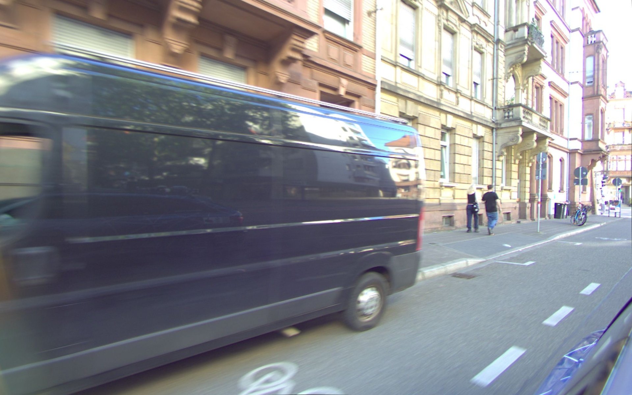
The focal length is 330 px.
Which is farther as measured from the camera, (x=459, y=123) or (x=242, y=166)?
(x=459, y=123)

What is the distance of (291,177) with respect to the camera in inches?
117

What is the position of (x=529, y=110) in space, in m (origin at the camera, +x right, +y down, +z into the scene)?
(10.37, -3.83, 15.56)

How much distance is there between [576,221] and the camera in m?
17.1

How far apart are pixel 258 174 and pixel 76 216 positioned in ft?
4.23

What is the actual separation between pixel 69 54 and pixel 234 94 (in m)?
1.06

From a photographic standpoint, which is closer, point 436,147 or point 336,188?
point 336,188

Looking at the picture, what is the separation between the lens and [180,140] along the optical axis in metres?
2.37

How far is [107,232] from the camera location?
6.88 feet

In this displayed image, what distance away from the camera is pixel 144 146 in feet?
7.16

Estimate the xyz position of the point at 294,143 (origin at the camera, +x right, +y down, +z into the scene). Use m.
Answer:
(-0.16, -0.44, 2.92)

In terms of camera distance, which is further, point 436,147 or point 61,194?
point 436,147

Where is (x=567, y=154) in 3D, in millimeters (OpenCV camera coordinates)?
(18772, -2738, 23944)

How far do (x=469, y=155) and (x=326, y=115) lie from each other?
40.5ft

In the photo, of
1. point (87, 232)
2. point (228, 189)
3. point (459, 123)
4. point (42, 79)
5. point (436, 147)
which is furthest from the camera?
point (459, 123)

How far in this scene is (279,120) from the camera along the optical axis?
9.51 feet

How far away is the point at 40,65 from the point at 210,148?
1065mm

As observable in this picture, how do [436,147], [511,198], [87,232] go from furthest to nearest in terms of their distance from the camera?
[511,198], [436,147], [87,232]

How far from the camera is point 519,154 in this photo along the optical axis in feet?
54.7

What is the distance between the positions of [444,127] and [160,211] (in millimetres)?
12702

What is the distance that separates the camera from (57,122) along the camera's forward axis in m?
1.93

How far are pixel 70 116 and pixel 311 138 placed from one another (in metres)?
1.84

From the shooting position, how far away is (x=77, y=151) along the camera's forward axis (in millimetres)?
1967
